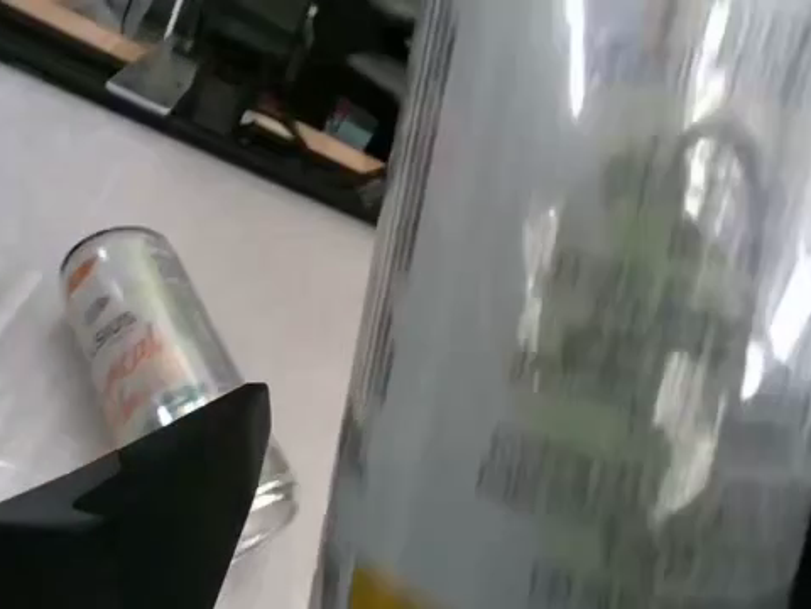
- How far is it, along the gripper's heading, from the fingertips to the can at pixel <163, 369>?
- approximately 3.8 inches
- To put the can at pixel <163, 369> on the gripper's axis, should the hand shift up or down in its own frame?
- down
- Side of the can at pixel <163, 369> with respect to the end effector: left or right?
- left
